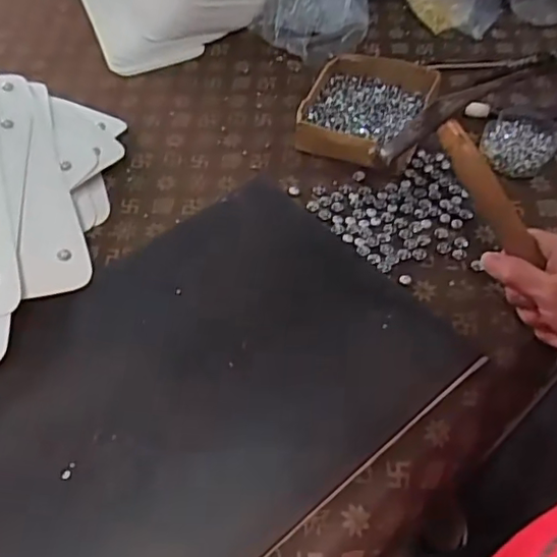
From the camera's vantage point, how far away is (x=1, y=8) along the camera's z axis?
0.828 m

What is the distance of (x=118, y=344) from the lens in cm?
52.1

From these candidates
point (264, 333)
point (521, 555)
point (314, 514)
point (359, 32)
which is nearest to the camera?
point (521, 555)

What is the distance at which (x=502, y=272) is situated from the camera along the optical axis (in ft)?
1.624

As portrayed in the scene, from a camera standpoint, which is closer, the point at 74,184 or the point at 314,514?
the point at 314,514

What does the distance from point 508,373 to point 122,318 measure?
0.329 meters

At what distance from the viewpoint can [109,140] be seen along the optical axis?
2.156ft

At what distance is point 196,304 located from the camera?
1.794ft

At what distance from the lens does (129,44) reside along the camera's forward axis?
2.519ft

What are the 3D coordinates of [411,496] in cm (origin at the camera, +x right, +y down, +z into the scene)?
(10.1, 16.5, 46.4)

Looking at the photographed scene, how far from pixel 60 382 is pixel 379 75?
480 mm

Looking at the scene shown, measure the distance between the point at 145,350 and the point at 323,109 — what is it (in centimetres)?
33.3

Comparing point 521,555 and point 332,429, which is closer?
point 521,555

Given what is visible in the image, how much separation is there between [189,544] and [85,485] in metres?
0.091

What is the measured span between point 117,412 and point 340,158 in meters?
0.348

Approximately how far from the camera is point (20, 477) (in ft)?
1.513

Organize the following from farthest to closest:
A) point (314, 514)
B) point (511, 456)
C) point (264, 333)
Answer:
point (511, 456) → point (264, 333) → point (314, 514)

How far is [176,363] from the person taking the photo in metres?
0.517

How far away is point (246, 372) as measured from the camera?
51.6 centimetres

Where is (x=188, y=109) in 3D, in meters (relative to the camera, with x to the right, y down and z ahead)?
(-0.104, -0.196, 0.714)

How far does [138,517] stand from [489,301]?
1.122 ft

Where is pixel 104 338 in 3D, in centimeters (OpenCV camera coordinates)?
(-14.8, 5.1, 52.3)

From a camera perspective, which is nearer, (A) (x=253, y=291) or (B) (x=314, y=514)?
(B) (x=314, y=514)
